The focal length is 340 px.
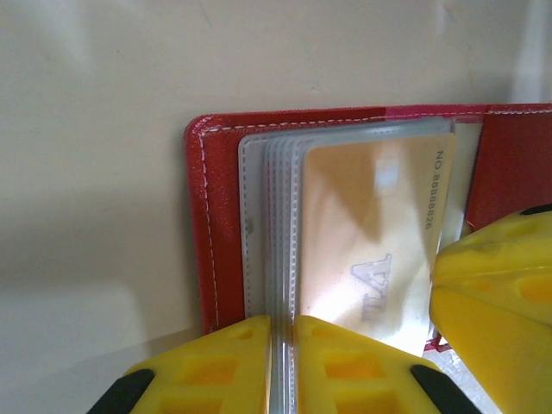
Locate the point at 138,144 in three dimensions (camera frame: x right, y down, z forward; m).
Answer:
(-0.029, -0.013, 0.071)

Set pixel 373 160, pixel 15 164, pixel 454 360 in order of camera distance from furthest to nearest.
pixel 454 360 → pixel 373 160 → pixel 15 164

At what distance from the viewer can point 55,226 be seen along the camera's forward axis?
0.068 metres

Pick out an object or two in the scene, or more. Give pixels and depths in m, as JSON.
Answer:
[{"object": "open red card holder", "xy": [212, 224], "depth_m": 0.079}, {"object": "tabletop", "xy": [104, 103], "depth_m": 0.066}]

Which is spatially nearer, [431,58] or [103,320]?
[103,320]

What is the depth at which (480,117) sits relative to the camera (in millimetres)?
115

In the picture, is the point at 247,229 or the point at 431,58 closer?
the point at 247,229

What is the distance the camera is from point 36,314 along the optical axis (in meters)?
0.071

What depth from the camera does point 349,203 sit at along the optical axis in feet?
0.287

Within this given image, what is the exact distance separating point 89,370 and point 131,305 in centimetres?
1.9

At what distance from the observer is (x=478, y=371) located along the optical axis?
8.8 cm

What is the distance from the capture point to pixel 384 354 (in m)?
0.068

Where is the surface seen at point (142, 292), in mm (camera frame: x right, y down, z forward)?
(-32, 21, 81)

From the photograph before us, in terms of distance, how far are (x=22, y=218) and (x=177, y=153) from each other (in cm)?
3.2

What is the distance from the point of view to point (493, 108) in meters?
0.116

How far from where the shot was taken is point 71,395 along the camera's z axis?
0.080 meters

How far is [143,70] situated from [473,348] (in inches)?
4.09

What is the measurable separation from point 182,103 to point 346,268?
6.0cm
